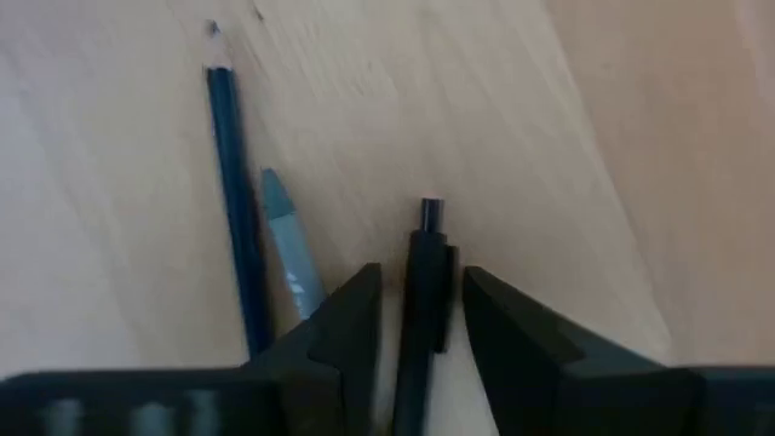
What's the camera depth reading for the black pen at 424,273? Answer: About 10.3 cm.
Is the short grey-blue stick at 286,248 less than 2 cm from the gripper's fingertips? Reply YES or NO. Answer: NO
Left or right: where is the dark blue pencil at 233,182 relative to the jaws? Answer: The dark blue pencil at 233,182? left.
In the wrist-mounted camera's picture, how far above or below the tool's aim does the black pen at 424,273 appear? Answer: A correction of 0.6 cm up.
